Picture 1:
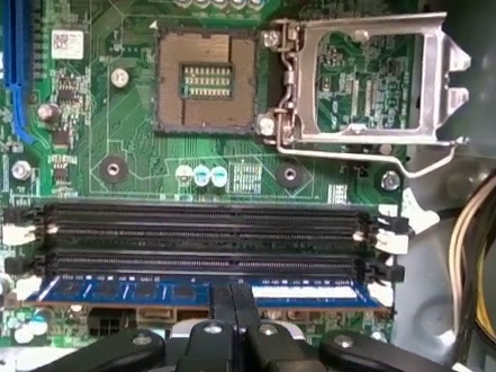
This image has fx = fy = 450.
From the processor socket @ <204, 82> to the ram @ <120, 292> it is 9.1 cm.
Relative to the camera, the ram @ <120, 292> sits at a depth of 17.6 cm.
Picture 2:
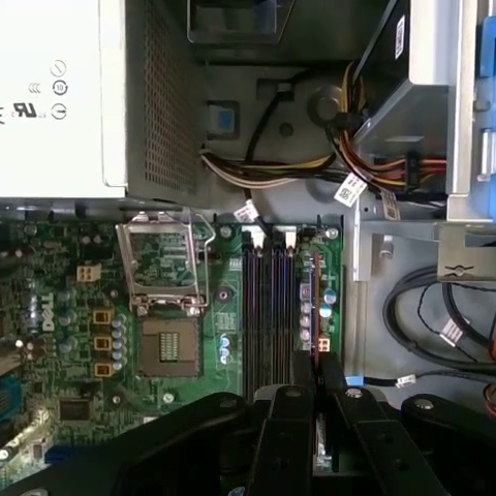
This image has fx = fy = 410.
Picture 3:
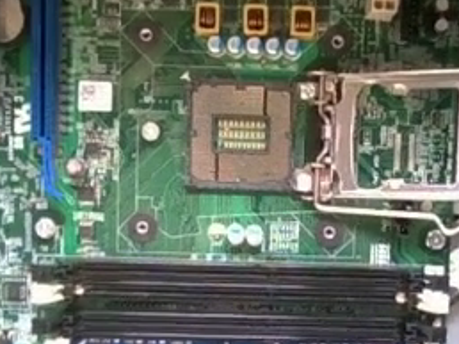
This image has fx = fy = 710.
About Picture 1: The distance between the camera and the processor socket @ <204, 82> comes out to 18.4 cm.
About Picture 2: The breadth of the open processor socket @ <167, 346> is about 4.1 cm.
